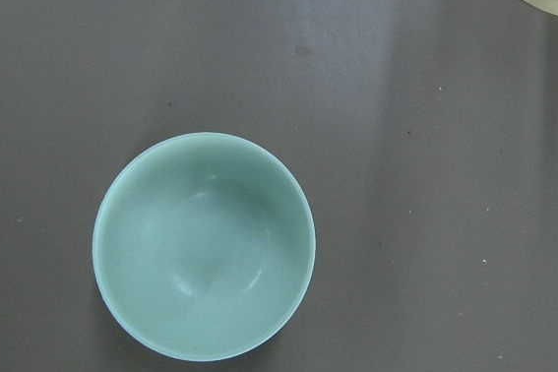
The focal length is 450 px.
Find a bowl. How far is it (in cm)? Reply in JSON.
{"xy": [205, 233], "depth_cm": 32.6}
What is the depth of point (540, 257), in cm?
32.6
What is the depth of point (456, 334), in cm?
31.5
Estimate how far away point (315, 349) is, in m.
0.31
